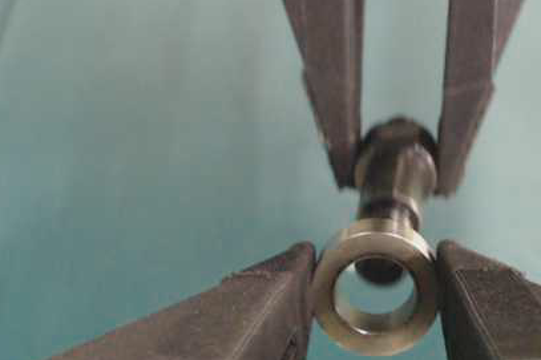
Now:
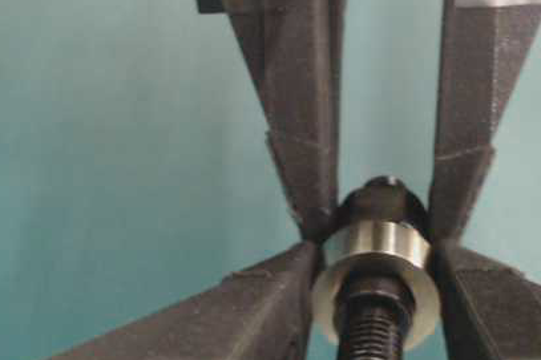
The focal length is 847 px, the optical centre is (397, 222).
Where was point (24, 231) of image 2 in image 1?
[56, 205]
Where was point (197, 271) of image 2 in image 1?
[218, 243]
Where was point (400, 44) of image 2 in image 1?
[409, 36]
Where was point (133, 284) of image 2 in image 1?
[158, 254]
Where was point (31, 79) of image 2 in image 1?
[62, 65]
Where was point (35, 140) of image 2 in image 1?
[66, 121]
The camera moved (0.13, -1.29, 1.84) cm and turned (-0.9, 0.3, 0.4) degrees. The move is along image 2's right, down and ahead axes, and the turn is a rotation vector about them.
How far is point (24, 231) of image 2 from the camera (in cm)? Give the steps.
Match in image 1: (56, 205)
Lens distortion: small
Corrected for the turn = (56, 205) rotated by (0.9, -0.3, -0.4) degrees = (51, 194)
Shift in y = 194 - 231 = -37 px
Pixels from centre = 194 - 222 = -28 px
Depth = (focal length · move down - pixels from centre · move ahead) / shift = (847 · (-1.29) - (-28) · 1.84) / (-37) = (-1092.63 - (-51.52)) / (-37) = -1041.11 / (-37) = 28.1 cm
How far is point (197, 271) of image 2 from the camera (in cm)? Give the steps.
Match in image 1: (218, 243)
Lens distortion: small
Corrected for the turn = (218, 243) rotated by (0.9, -0.3, -0.4) degrees = (214, 231)
Shift in y = 231 - 271 = -40 px
Pixels from centre = 231 - 222 = 9 px
Depth = (focal length · move down - pixels from centre · move ahead) / shift = (847 · (-1.29) - 9 · 1.84) / (-40) = (-1092.63 - 16.56) / (-40) = -1109.19 / (-40) = 27.7 cm
